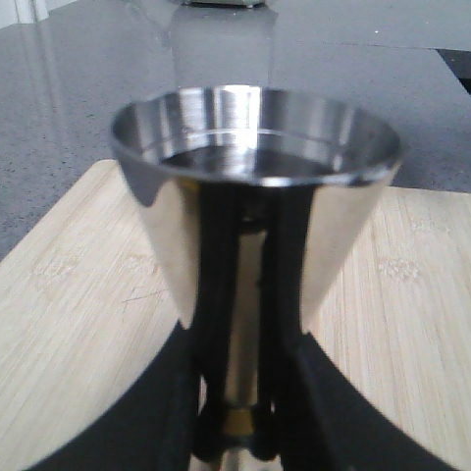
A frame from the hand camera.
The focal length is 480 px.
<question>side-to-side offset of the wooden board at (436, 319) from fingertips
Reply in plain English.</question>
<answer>I need to move sideways to line up with the wooden board, and the move is 8.4 cm to the right.</answer>
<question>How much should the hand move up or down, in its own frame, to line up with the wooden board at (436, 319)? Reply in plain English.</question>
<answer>The up/down offset of the wooden board at (436, 319) from the tool axis, in the end effector's frame, is 4.2 cm down.</answer>
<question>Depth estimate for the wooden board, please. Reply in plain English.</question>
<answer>The z-distance from the camera to the wooden board is 20.7 cm.</answer>
